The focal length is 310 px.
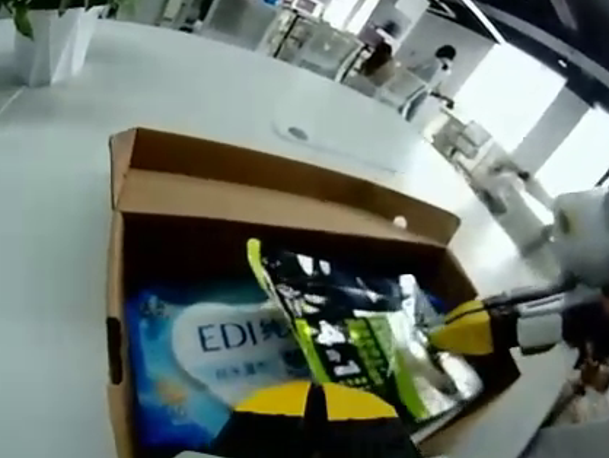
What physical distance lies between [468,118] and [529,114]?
3.559 feet

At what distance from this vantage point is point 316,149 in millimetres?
534

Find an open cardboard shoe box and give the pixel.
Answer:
[273,196]

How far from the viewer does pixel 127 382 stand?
0.363ft

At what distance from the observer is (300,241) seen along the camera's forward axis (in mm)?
210

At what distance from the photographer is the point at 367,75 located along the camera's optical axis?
2.880 m

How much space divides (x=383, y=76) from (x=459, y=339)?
3.053 metres

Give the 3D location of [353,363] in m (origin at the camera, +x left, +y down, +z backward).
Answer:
(-0.025, 0.069, -0.146)

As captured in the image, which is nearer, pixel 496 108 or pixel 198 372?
pixel 198 372

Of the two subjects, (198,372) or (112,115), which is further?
(112,115)

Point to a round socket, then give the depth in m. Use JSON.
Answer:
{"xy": [299, 130], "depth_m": 0.560}

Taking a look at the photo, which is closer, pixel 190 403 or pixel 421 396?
pixel 190 403

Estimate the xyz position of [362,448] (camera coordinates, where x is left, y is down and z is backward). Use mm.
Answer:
(-14, 56, -63)

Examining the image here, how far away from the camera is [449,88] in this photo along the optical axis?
181.71 inches

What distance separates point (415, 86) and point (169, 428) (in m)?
3.301

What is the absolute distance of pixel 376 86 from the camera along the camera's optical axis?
2.755 metres

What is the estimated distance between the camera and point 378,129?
2.755 feet

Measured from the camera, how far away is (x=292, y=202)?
1.019ft

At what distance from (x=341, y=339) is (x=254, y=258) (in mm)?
62

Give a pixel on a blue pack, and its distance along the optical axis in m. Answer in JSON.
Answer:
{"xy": [200, 346], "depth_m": 0.169}
